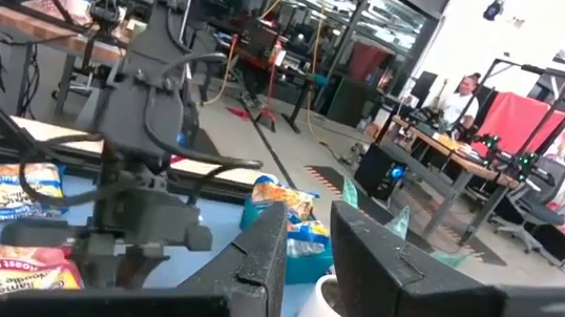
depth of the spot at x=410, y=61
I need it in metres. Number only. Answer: 5.37
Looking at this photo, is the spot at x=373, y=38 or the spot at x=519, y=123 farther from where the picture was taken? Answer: spot at x=373, y=38
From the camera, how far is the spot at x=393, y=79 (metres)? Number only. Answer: 5.31
